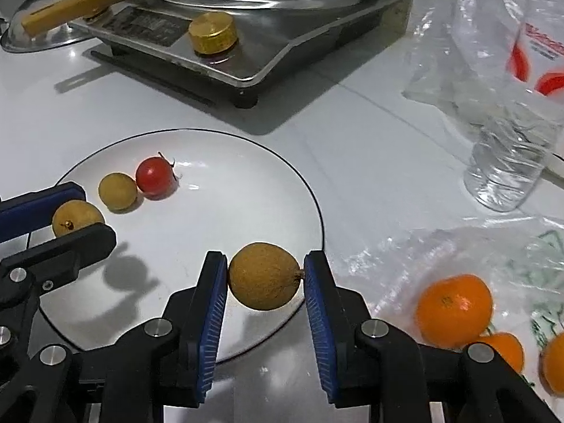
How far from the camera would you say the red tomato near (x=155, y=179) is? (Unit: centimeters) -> 22.8 centimeters
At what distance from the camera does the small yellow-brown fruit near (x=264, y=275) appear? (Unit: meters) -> 0.114 meters
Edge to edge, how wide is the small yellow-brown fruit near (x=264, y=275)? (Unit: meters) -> 0.024 meters
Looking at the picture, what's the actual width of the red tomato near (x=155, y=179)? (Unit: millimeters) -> 26 millimeters
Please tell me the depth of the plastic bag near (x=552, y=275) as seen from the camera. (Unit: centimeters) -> 17.7 centimeters
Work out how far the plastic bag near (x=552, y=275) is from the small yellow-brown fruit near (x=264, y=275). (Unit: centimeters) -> 21.3 centimeters
